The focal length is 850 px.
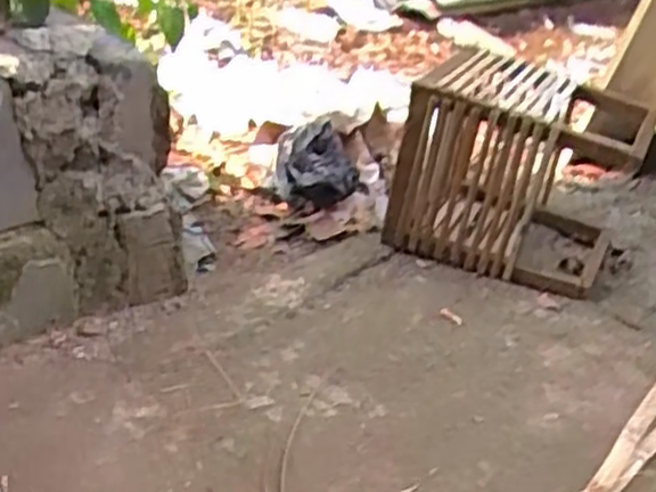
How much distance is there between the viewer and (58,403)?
1045mm

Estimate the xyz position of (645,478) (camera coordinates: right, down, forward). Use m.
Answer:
(0.382, 0.281, 1.012)

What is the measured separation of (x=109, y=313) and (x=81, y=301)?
0.146 feet

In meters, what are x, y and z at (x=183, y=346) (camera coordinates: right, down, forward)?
(-0.200, 0.140, 1.184)

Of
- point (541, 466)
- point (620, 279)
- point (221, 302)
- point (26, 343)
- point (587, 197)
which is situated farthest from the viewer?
point (587, 197)

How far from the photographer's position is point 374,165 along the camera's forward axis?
1.729 metres

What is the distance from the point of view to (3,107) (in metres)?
1.060

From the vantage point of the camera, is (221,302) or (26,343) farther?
(221,302)

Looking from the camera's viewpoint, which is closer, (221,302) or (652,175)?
(221,302)

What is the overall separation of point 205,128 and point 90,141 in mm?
673

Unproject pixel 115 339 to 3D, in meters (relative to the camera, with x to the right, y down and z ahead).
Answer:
(-0.293, 0.130, 1.179)

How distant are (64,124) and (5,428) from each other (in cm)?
40.0

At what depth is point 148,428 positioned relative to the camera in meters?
1.024

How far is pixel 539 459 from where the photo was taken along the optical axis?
1046mm

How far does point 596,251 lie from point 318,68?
3.057 ft

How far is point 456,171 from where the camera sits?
1.462 m

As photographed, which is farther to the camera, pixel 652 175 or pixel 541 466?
pixel 652 175

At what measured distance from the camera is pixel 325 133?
167.0 centimetres

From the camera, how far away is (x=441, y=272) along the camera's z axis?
4.770 feet

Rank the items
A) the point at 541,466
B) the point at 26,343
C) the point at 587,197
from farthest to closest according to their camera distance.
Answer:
the point at 587,197
the point at 26,343
the point at 541,466

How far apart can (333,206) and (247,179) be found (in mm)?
191

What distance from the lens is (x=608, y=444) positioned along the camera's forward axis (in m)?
1.063

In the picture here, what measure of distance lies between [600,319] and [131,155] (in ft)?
2.541
